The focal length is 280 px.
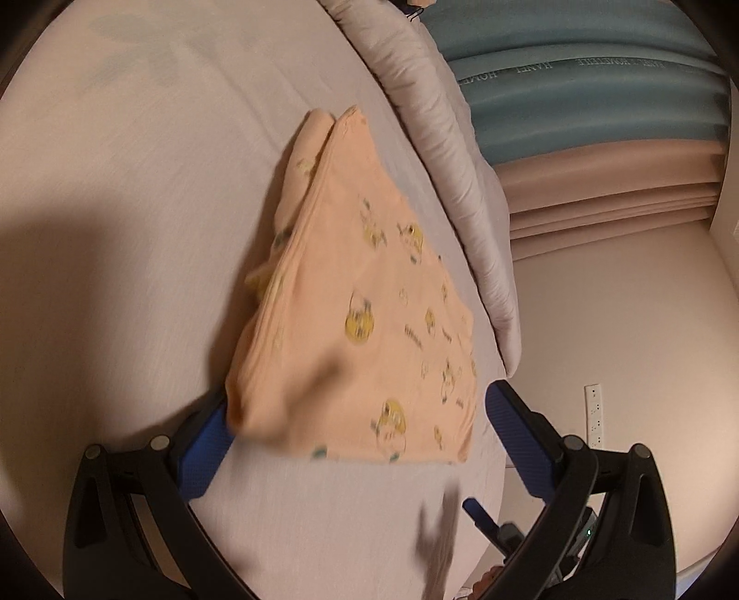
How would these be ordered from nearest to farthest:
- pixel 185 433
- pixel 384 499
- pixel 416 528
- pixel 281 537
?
pixel 185 433
pixel 281 537
pixel 384 499
pixel 416 528

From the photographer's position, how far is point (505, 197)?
1228mm

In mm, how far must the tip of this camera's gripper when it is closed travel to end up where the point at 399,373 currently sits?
73

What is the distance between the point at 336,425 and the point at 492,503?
69.6 centimetres

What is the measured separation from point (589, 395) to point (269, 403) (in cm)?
147.5

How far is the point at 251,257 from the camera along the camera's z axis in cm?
11.4

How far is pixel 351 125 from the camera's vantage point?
188 millimetres

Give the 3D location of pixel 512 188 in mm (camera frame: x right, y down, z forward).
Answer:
(694, -553, 1183)

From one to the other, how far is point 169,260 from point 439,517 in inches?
13.49

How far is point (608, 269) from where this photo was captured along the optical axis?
3.908ft

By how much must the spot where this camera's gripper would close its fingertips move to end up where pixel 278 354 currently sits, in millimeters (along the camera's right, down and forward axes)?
(-34, -15, -30)

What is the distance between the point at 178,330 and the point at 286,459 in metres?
0.07

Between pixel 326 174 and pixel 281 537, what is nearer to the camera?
pixel 281 537

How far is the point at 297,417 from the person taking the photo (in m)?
0.12

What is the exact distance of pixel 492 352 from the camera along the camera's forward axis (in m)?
0.71

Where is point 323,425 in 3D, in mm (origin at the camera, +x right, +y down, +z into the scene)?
(-23, 60, 128)

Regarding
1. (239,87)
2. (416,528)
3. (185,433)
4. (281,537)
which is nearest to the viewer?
(185,433)

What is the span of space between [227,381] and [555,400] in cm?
145.6

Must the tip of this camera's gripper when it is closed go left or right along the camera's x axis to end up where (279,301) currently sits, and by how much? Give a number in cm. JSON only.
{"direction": "left", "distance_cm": 3.4}

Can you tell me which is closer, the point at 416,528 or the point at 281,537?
the point at 281,537

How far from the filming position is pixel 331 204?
6.00 inches

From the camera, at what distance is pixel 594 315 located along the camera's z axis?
1.16 meters

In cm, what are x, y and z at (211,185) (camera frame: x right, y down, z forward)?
(-6.6, -4.9, 9.8)

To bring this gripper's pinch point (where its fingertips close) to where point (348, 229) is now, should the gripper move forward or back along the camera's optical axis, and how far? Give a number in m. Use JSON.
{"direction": "forward", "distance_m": 0.035}

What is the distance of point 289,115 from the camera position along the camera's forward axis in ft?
0.48

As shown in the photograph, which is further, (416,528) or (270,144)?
(416,528)

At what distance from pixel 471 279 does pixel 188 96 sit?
56.8 centimetres
